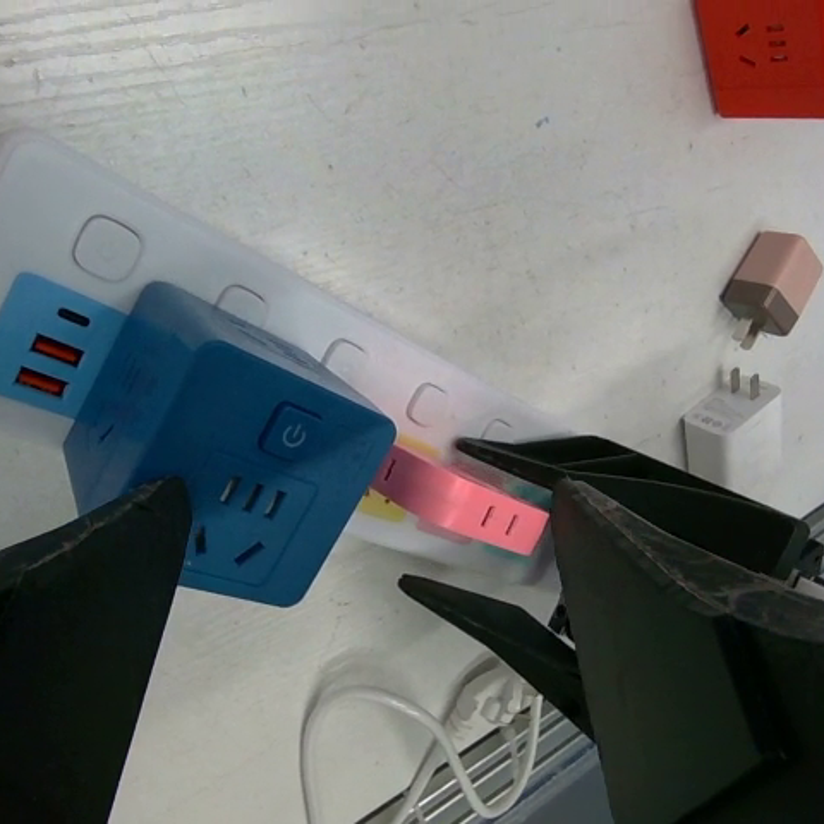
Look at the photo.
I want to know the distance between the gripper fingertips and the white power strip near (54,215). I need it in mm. 109
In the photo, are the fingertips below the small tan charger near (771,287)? yes
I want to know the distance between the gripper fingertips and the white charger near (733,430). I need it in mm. 304
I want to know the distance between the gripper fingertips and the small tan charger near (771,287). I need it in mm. 306
